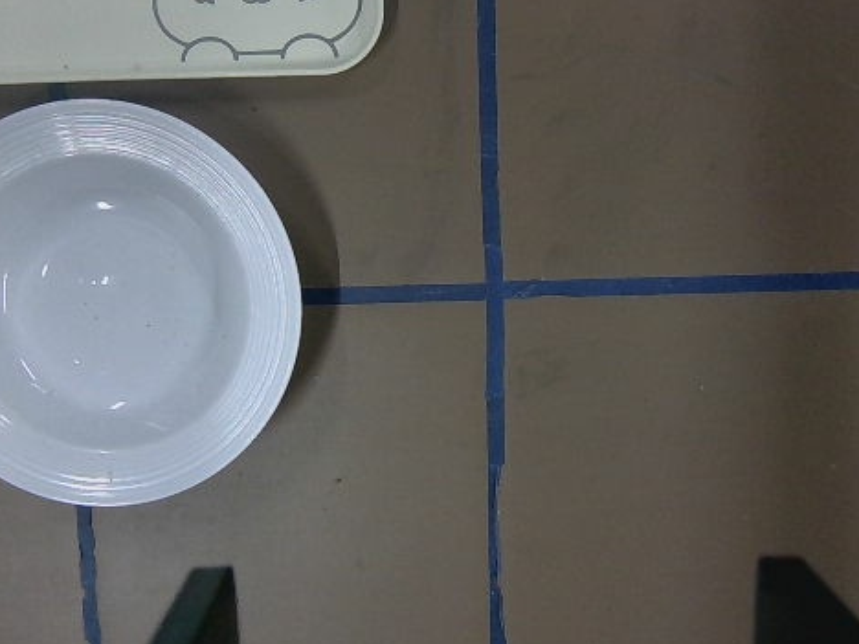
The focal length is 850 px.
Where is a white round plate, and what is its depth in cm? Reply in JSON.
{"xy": [94, 325], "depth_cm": 48.8}
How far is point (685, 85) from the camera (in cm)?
47.4
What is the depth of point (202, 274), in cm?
48.4
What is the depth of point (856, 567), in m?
0.500
